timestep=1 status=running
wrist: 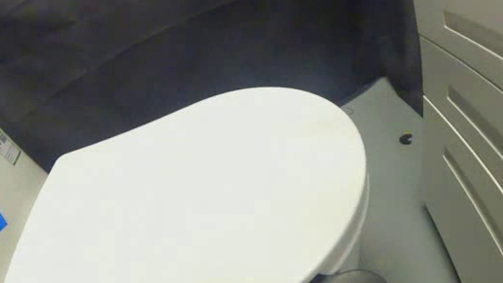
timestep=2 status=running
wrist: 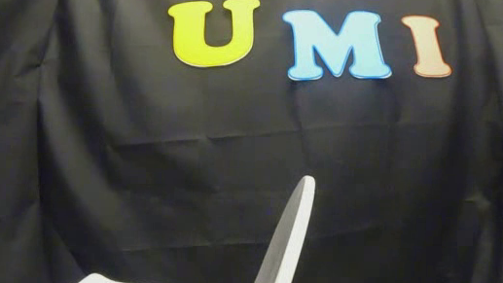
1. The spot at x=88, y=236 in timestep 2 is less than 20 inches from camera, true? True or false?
false
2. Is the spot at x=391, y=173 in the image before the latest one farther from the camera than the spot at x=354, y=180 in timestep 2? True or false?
false
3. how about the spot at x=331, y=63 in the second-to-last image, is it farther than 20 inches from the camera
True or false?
true
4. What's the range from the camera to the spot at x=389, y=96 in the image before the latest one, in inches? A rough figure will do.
40
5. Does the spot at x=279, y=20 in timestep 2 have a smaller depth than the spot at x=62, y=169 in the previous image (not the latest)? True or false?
false
